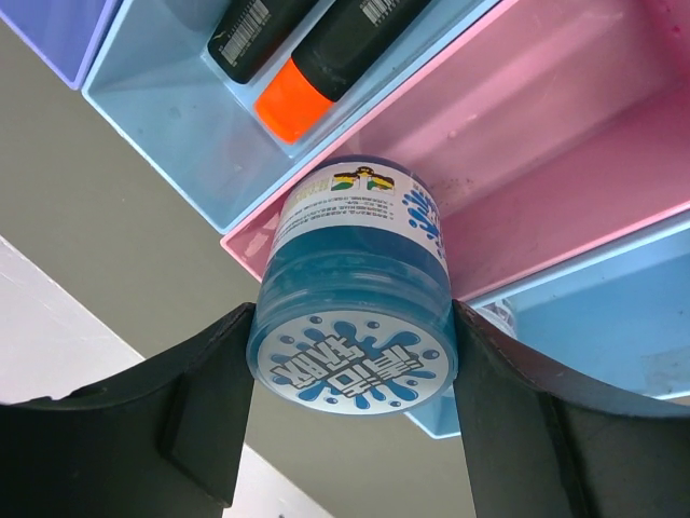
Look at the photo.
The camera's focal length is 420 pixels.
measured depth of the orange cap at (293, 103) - 18.6 centimeters
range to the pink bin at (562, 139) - 17.5 centimeters
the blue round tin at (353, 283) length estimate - 8.5 centimeters
